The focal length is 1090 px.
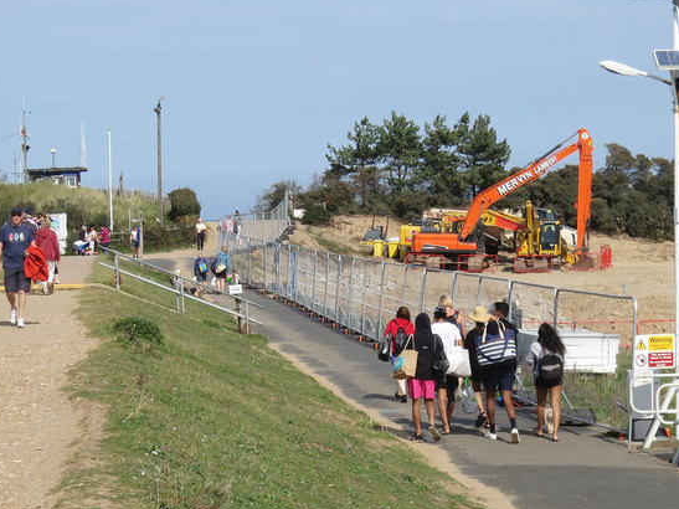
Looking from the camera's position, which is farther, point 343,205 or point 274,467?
point 343,205

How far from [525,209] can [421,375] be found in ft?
135

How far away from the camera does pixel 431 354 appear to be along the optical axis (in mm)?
14865

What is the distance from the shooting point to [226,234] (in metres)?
47.4

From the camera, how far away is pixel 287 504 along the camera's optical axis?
8.95m

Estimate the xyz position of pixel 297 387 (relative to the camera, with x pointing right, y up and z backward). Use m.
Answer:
(-0.71, -2.24, -18.20)

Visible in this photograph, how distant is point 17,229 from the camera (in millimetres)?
17329

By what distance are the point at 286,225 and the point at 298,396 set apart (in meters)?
32.7

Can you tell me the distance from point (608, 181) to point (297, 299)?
48113 mm

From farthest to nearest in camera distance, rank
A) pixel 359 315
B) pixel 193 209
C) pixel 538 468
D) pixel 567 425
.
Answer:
1. pixel 193 209
2. pixel 359 315
3. pixel 567 425
4. pixel 538 468

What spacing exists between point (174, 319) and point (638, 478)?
496 inches

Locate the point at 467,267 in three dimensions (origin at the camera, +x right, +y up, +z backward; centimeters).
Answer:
(608, -62, -5211)

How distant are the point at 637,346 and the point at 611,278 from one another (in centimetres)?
3894

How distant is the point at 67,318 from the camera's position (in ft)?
62.5

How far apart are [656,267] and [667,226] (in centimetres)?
1676

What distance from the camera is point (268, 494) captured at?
905 cm

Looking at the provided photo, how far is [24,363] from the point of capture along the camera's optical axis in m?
14.2

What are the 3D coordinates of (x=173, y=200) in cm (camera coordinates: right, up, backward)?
(-1064, 345, -6911)

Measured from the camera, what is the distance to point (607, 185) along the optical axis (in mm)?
79071

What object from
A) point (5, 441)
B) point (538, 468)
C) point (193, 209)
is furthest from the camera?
point (193, 209)

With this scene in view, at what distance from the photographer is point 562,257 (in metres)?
55.5

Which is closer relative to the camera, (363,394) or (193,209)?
(363,394)

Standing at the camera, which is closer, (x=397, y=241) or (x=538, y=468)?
(x=538, y=468)
